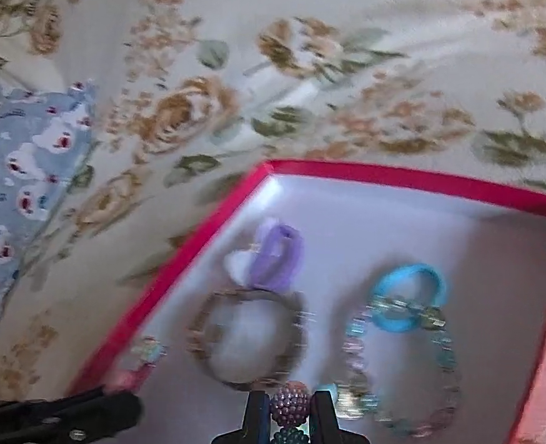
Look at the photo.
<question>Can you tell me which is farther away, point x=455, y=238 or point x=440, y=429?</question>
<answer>point x=455, y=238</answer>
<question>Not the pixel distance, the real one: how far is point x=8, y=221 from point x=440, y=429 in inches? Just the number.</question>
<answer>24.3</answer>
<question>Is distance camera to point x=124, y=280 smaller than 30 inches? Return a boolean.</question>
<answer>True</answer>
